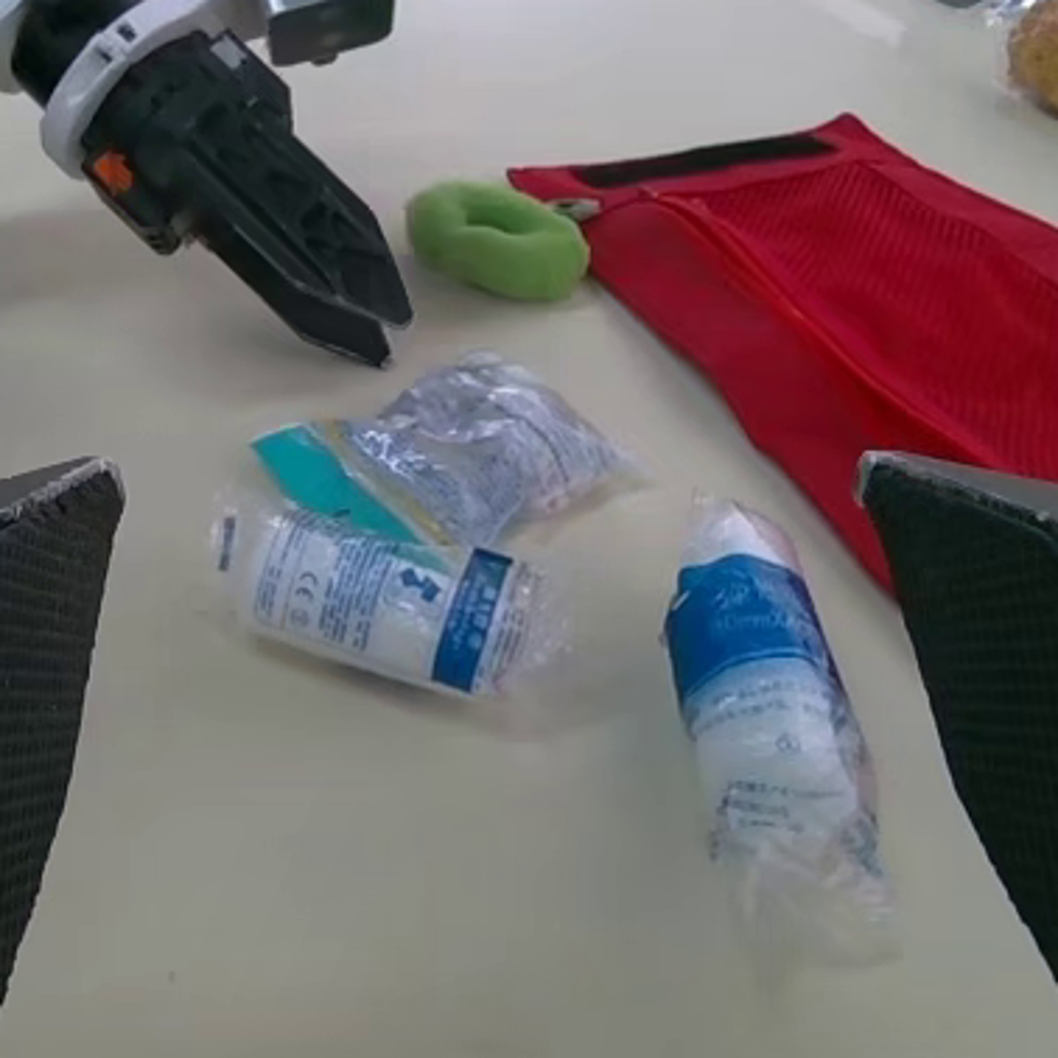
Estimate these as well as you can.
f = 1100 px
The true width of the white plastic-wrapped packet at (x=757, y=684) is 1.3 in.
